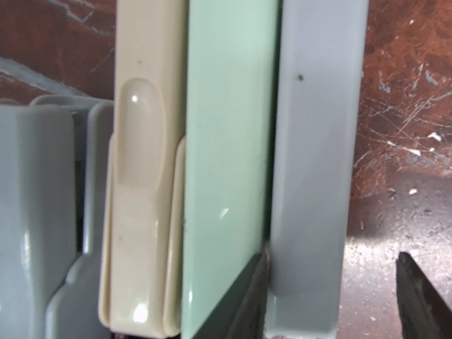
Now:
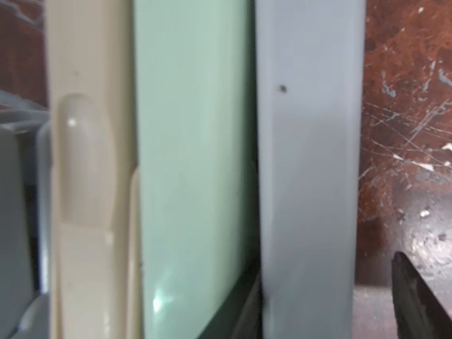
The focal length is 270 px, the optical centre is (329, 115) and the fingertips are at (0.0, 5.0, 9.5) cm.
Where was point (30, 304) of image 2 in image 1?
[74, 262]
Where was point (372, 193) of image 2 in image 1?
[369, 174]
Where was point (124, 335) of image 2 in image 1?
[163, 287]
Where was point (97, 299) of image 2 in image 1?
[144, 251]
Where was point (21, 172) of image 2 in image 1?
[74, 146]
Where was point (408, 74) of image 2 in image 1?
[400, 74]
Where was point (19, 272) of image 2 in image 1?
[67, 233]
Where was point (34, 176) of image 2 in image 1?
[82, 152]
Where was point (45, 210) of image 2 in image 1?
[90, 180]
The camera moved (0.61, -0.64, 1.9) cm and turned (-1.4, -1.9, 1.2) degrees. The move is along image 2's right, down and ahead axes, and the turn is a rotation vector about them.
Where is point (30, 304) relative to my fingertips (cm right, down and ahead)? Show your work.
Match in image 1: (74, 262)
Lens distortion: small
Without the rotation = (74, 262) rotated by (1.4, 1.9, -1.2) degrees = (96, 254)
Parallax in x = 96 - 30 = 66 px
Pixels from centre = 96 - 329 = -233 px
Depth = (focal length × move right - pixels from centre × move ahead) / parallax = (270 × 0.61 - (-233) × 1.9) / 66 = (164.7 - (-442.7)) / 66 = 607.4 / 66 = 9.2 cm
Right of the camera ≈ -10.3 cm
Down from the camera ≈ 6.1 cm
From the fingertips = (right, down, depth) - fingertips = (-10.3, 6.1, 9.2) - (0.0, 5.0, 9.5) = (-10.3, 1.1, -0.3) cm
Between the fingers? no
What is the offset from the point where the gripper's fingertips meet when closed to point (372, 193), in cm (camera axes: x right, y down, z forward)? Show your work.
Match in image 1: (369, 174)
Lens distortion: small
Without the rotation = (369, 174) rotated by (1.4, 1.9, -1.2) degrees = (379, 166)
Parallax in y = 166 - 193 = -27 px
Pixels from centre = 166 - 115 = 51 px
Depth = (focal length × move down - pixels from centre × move ahead) / parallax = (270 × (-0.64) - 51 × 1.9) / (-27) = (-172.8 - 96.9) / (-27) = -269.7 / (-27) = 10.0 cm
Right of the camera ≈ 1.6 cm
Down from the camera ≈ 2.7 cm
From the fingertips = (right, down, depth) - fingertips = (1.6, 2.7, 10.0) - (0.0, 5.0, 9.5) = (1.6, -2.3, 0.5) cm
Between the fingers? no
